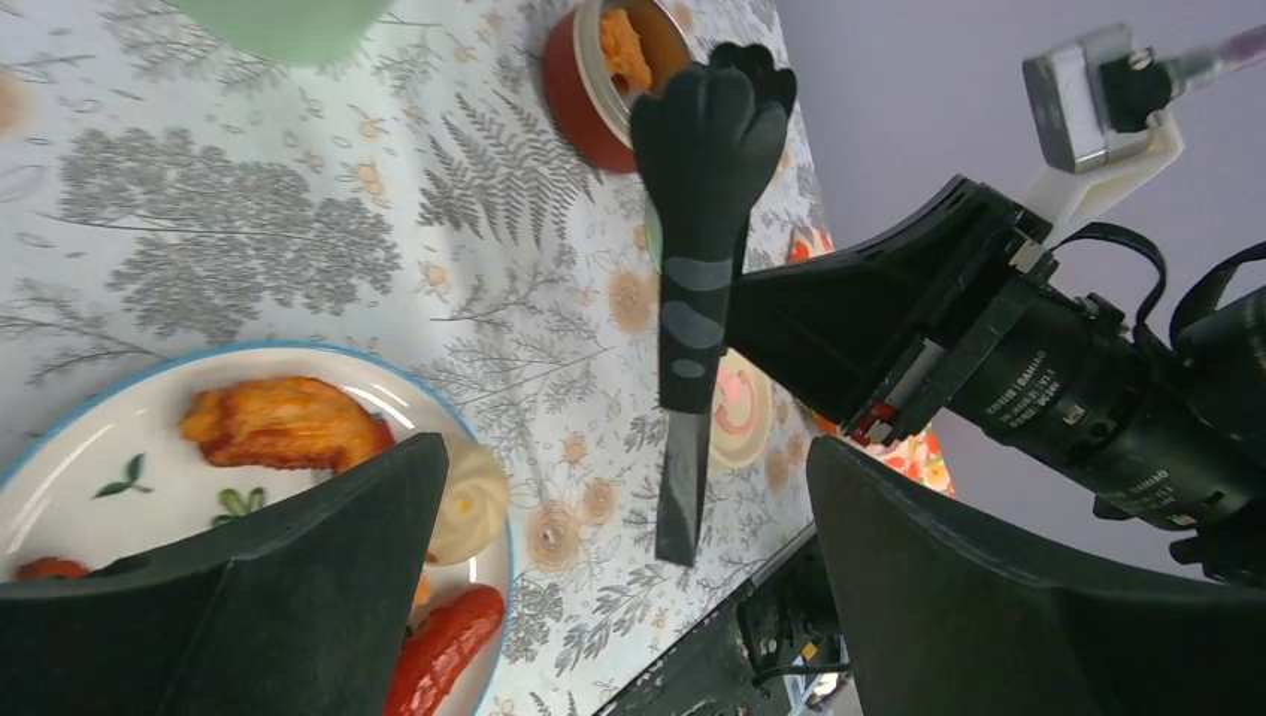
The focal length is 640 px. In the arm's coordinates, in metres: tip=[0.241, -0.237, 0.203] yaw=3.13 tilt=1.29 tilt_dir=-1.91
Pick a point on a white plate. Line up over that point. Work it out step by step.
White plate: pixel (58, 522)
Spot straight below the gripper: (297, 488)
Gap right in the image ≈ -0.078 m
Gap up in the image ≈ -0.017 m
Image right, in the arm's axes = (cos(yaw), sin(yaw)) = (cos(3.13), sin(3.13)) = (-1.000, 0.012)
Image up, in the arm's axes = (-sin(yaw), cos(yaw)) = (-0.012, -1.000)
Move = gap right × image right + gap up × image up = -0.078 × (-1.000, 0.012) + (-0.017) × (-0.012, -1.000) = (0.078, 0.016) m
New position = tip + move = (0.241, -0.237) + (0.078, 0.016) = (0.319, -0.221) m
Distance to move = √(0.078² + 0.016²) = 0.080 m
Lined up before the move (within 0.02 m)? 0.080 ≥ 0.02, so no
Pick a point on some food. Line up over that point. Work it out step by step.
Food: pixel (463, 625)
Spot straight below the gripper: (297, 488)
Gap right in the image ≈ 0.067 m
Gap up in the image ≈ -0.059 m
Image right, in the arm's axes = (cos(yaw), sin(yaw)) = (cos(3.13), sin(3.13)) = (-1.000, 0.012)
Image up, in the arm's axes = (-sin(yaw), cos(yaw)) = (-0.012, -1.000)
Move = gap right × image right + gap up × image up = 0.067 × (-1.000, 0.012) + (-0.059) × (-0.012, -1.000) = (-0.066, 0.060) m
New position = tip + move = (0.241, -0.237) + (-0.066, 0.060) = (0.175, -0.177) m
Distance to move = √((-0.066)² + 0.060²) = 0.089 m
Lined up before the move (within 0.02 m)? 0.089 ≥ 0.02, so no
